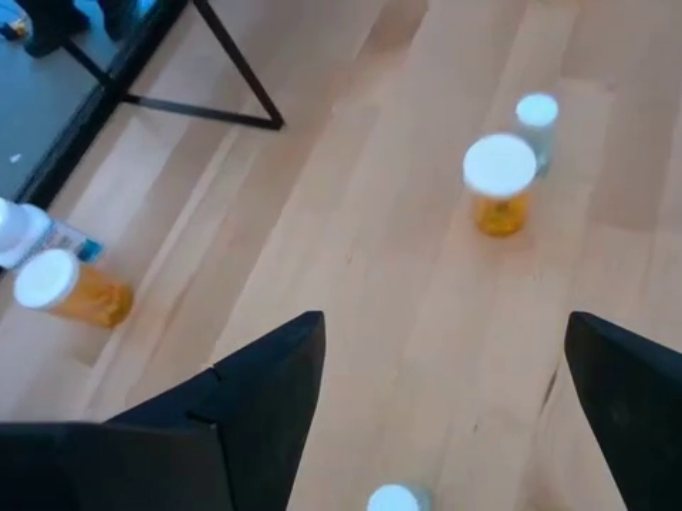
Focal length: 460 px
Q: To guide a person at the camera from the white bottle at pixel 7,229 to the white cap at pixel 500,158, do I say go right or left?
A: Right.
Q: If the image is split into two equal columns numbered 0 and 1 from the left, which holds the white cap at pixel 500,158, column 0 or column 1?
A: Column 1.
